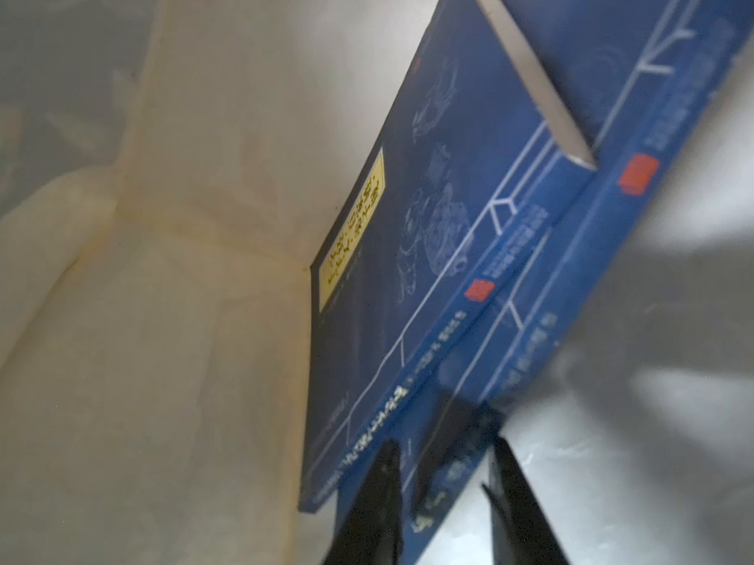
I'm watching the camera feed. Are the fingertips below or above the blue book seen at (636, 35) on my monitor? below
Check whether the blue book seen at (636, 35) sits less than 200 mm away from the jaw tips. yes
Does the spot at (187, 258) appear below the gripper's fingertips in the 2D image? no
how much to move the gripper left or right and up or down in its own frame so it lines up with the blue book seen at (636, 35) right: 39 mm, up: 84 mm
